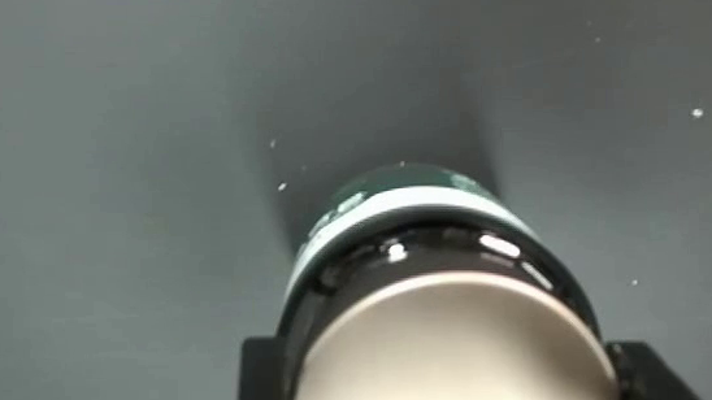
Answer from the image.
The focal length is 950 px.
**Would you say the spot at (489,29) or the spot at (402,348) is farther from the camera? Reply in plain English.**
The more distant is the spot at (489,29).

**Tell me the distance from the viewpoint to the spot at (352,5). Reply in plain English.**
Its depth is about 11.0 inches.

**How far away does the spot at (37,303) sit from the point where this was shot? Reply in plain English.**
The depth is 11.5 inches.

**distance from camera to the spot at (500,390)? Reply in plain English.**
Maybe 6.0 inches.

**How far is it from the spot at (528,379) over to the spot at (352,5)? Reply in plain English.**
approx 6.1 inches

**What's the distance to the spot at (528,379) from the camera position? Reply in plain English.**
It's roughly 6.0 inches from the lens.

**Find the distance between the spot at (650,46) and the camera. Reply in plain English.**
Close to 11.2 inches.

